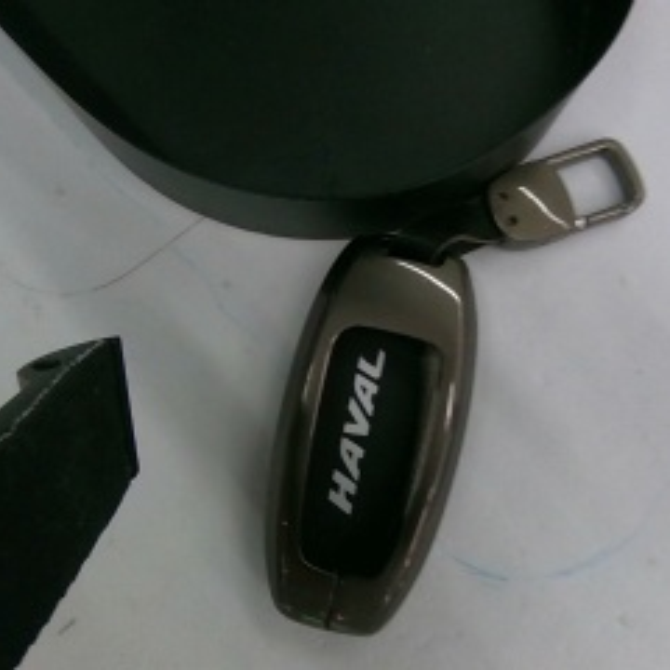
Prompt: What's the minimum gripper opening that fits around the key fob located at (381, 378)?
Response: 3.9 cm

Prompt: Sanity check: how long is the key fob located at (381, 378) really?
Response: 8.2 cm

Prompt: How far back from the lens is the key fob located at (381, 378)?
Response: 13.9 cm

